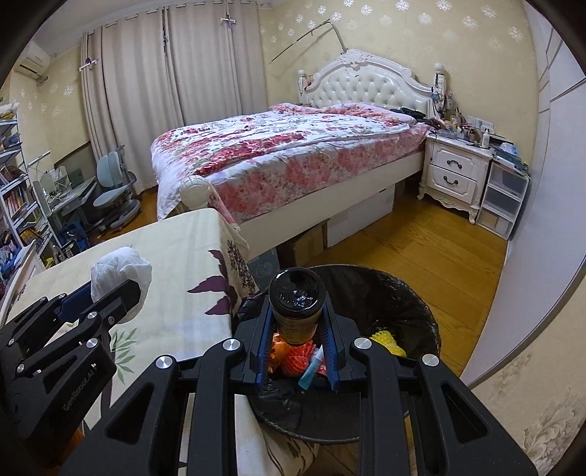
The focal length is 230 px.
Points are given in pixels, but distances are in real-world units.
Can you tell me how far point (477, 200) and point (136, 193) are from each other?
11.513 feet

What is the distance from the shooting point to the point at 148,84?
1.696 m

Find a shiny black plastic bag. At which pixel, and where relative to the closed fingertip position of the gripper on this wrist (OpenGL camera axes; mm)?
(421, 311), offset (173, -54, -140)

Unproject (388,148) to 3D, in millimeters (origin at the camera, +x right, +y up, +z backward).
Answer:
(515, 546, -1100)

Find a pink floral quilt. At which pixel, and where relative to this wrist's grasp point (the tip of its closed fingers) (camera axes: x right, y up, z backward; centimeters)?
(286,157), offset (-3.6, 35.6, -63.3)

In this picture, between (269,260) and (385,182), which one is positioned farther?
(385,182)

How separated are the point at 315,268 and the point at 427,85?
2.064 meters

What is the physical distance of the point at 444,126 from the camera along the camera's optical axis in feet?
4.247

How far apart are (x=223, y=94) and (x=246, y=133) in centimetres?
207.0

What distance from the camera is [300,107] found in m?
2.047

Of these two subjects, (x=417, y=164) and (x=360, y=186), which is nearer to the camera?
(x=360, y=186)

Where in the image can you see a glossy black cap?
(296, 307)

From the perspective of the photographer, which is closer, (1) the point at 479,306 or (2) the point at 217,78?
(1) the point at 479,306

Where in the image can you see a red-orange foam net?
(296, 360)

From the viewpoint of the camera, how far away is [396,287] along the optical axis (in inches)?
12.27

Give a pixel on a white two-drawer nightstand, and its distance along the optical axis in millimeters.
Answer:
(454, 170), 1249 millimeters

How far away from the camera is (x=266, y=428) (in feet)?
0.593

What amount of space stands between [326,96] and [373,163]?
1.737 m

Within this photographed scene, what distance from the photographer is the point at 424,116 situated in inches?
54.28

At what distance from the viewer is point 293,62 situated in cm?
233.6

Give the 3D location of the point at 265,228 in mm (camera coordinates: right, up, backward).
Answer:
(-117, 68, -854)

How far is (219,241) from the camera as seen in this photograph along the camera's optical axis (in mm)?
336

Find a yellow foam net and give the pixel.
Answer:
(388, 342)
